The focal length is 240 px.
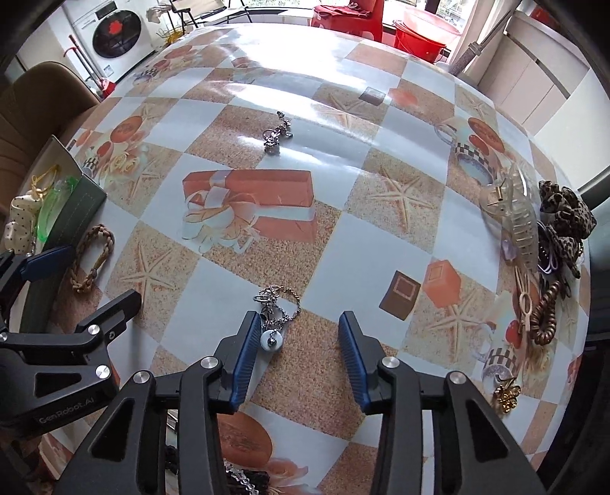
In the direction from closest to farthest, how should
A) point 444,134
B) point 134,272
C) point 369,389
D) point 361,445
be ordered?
point 369,389 → point 361,445 → point 134,272 → point 444,134

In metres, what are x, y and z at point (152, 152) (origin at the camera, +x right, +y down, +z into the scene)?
(-0.130, -0.095, 0.162)

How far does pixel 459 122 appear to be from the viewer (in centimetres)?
16.5

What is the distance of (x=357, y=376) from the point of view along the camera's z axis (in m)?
0.077

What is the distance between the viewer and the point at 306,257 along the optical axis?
13.7 cm

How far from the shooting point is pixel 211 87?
18.2cm

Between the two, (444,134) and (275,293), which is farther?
(444,134)

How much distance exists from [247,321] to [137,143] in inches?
8.06

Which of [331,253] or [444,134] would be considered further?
[444,134]

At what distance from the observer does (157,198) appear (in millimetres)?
149

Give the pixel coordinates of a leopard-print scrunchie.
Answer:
(564, 213)

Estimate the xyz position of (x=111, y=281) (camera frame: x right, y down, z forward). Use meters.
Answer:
(-0.140, 0.016, 0.133)

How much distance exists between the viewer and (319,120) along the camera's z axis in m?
0.165

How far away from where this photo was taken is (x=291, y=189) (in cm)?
14.8

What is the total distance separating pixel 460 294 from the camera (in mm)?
129

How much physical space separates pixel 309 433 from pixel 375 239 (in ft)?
0.409

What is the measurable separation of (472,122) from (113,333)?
1.162 feet

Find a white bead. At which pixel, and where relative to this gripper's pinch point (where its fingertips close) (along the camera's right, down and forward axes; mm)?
(272, 339), offset (-16, 7, -7)

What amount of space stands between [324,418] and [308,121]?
0.685 ft
